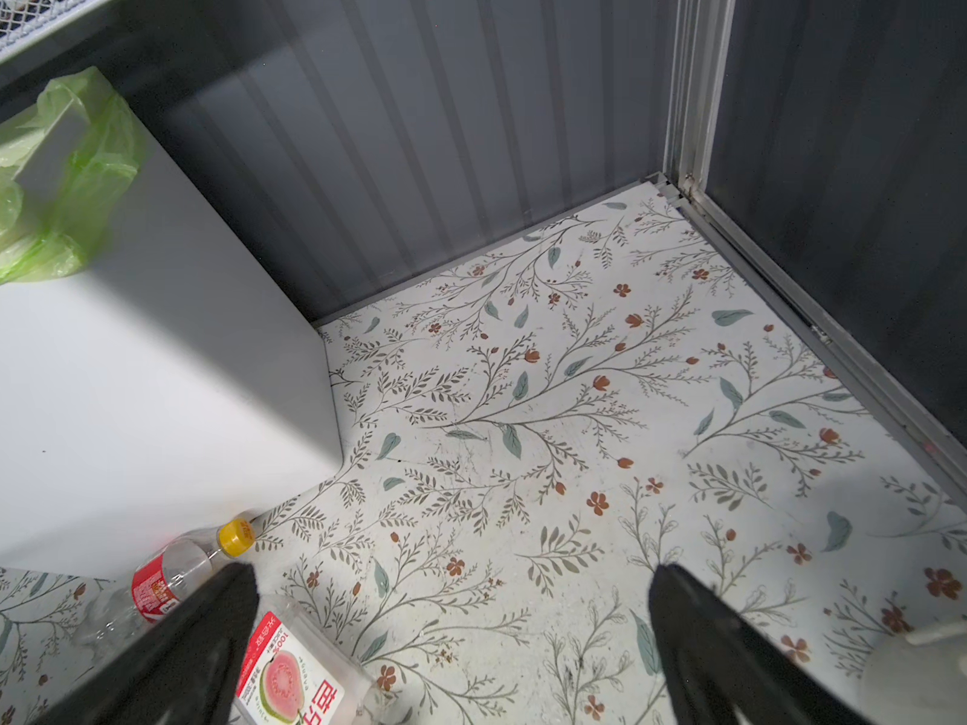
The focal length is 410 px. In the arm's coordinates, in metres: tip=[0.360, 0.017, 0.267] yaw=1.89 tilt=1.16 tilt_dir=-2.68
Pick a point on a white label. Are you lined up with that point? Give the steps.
White label: at (287, 690)
Going straight down, the gripper lands at: (565, 660)
Error right in the image ≈ -0.192 m
Error up in the image ≈ -0.013 m
Image right, in the arm's axes = (cos(yaw), sin(yaw)) = (cos(1.89), sin(1.89)) = (-0.314, 0.949)
Image up, in the arm's axes = (-sin(yaw), cos(yaw)) = (-0.949, -0.314)
Move = error right × image right + error up × image up = -0.192 × (-0.314, 0.949) + (-0.013) × (-0.949, -0.314) = (0.073, -0.178) m
New position = tip + move = (0.360, 0.017) + (0.073, -0.178) = (0.433, -0.161) m
Length of the move = √(0.073² + (-0.178)²) = 0.192 m
Lined up (within 0.02 m)? 0.192 ≥ 0.02, so no
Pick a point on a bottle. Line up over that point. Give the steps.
Bottle: at (133, 605)
Going straight down, the gripper lands at: (565, 660)
Error right in the image ≈ -0.360 m
Error up in the image ≈ 0.044 m
Image right, in the arm's axes = (cos(yaw), sin(yaw)) = (cos(1.89), sin(1.89)) = (-0.314, 0.949)
Image up, in the arm's axes = (-sin(yaw), cos(yaw)) = (-0.949, -0.314)
Move = error right × image right + error up × image up = -0.360 × (-0.314, 0.949) + 0.044 × (-0.949, -0.314) = (0.071, -0.355) m
New position = tip + move = (0.360, 0.017) + (0.071, -0.355) = (0.431, -0.338) m
Length of the move = √(0.071² + (-0.355)²) = 0.362 m
Lined up already (within 0.02 m)? 0.362 ≥ 0.02, so no
